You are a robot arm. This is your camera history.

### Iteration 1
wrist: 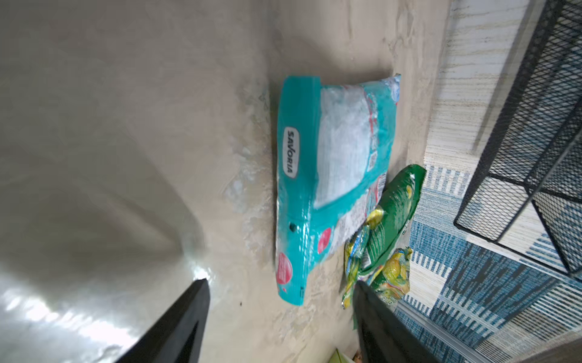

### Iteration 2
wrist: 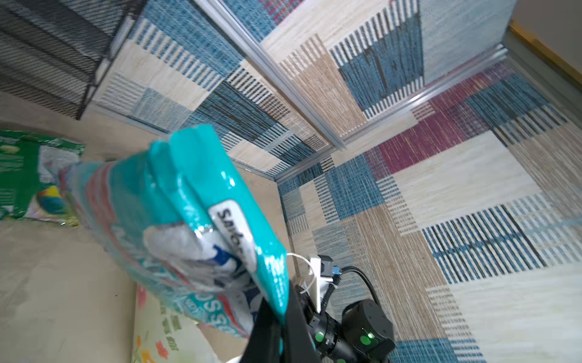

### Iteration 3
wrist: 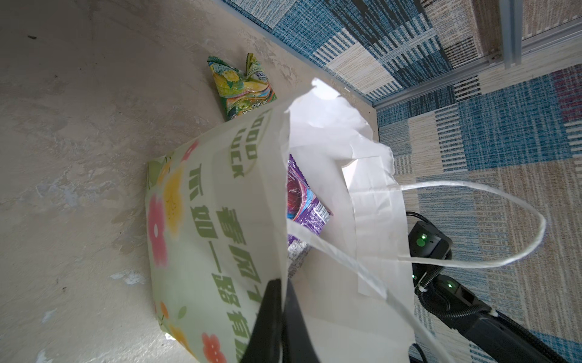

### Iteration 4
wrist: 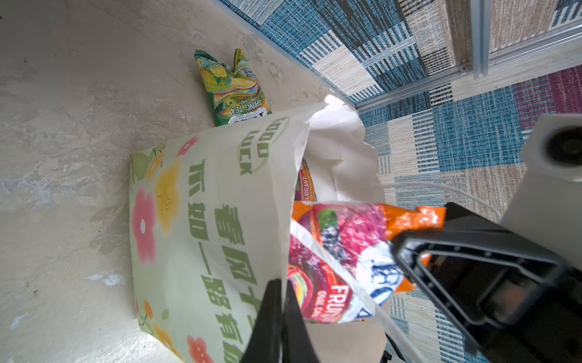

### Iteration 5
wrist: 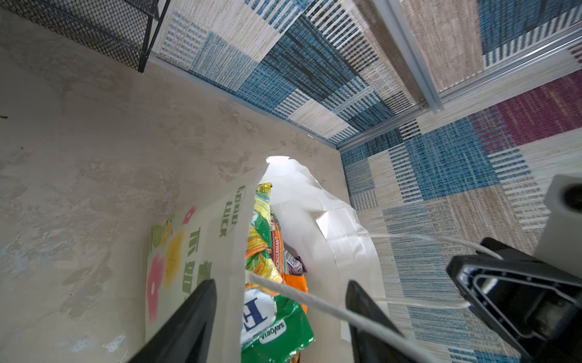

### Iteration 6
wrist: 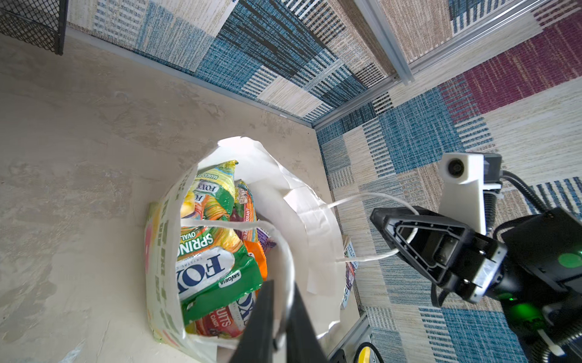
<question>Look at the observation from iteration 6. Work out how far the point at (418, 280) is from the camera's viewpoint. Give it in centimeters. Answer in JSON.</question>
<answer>{"estimate_cm": 66.0}</answer>
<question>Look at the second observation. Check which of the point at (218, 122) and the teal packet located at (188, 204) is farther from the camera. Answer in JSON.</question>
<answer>{"estimate": "point at (218, 122)"}</answer>
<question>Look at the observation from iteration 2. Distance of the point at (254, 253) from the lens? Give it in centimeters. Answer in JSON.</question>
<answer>{"estimate_cm": 6.7}</answer>
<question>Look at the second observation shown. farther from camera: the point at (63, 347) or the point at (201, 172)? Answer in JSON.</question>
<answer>{"estimate": "point at (63, 347)"}</answer>
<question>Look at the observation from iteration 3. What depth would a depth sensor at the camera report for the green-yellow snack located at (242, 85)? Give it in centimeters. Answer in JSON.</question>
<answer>{"estimate_cm": 35.6}</answer>
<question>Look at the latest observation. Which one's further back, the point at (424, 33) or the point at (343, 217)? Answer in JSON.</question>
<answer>{"estimate": "point at (343, 217)"}</answer>
